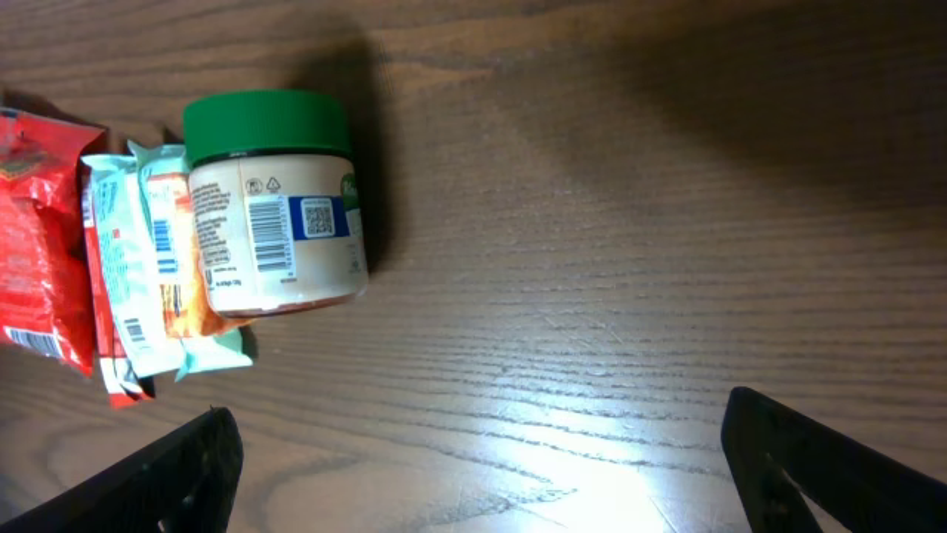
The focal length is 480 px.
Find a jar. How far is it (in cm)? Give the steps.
Pixel: (274, 194)
Edges: (259, 90), (290, 312)
Span in pixels = sqrt((290 - 259)^2 + (312 - 90)^2) = 224 px
Real span ≈ 8.4 cm
Depth = focal length * real span / span in pixels = 480 * 8.4 / 224 = 18.0 cm
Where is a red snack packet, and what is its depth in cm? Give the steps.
Pixel: (48, 324)
Edges: (43, 353), (51, 119)
Span in pixels = sqrt((51 - 43)^2 + (353 - 119)^2) = 234 px
Real span ≈ 14.7 cm
Depth = focal length * real span / span in pixels = 480 * 14.7 / 234 = 30.2 cm
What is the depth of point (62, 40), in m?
0.301
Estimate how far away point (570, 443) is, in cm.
20.8
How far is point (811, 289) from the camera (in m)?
0.169
